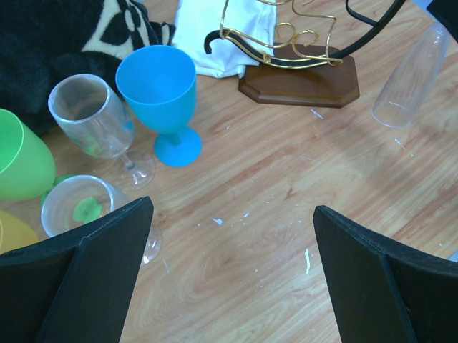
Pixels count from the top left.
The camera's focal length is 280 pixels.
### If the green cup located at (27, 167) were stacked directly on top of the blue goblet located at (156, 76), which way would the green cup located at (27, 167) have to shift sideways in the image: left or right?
right

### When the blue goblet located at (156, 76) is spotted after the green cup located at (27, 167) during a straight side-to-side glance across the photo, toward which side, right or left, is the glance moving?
right

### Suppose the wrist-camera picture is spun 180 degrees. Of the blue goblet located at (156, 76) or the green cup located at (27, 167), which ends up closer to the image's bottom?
the blue goblet

